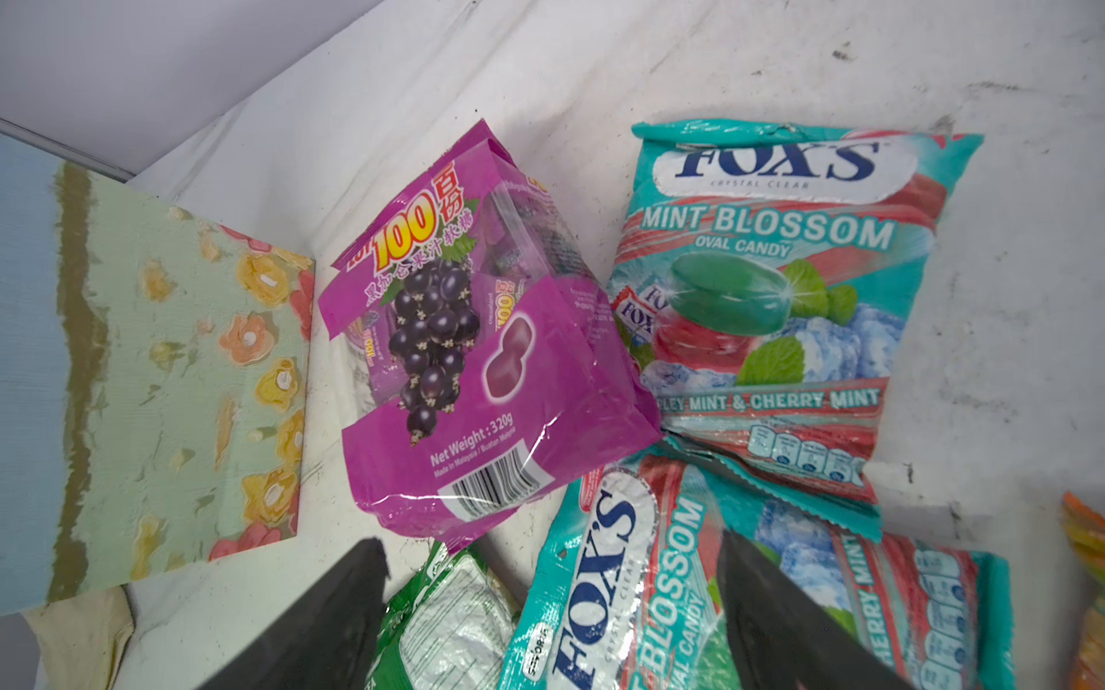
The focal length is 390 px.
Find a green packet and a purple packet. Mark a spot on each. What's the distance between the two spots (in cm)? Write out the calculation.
Green packet: at (450, 616), depth ≈ 20.1 cm
Purple packet: at (489, 379), depth ≈ 17.3 cm
Gap in the image plane ≈ 12.0 cm
Depth gap = 20.1 − 17.3 = 2.8 cm
Total distance = √(gap in the image plane² + depth gap²) = √(12.0² + 2.8²) = 12.3 cm
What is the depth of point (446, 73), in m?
0.310
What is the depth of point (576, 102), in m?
0.254
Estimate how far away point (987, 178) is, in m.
0.162
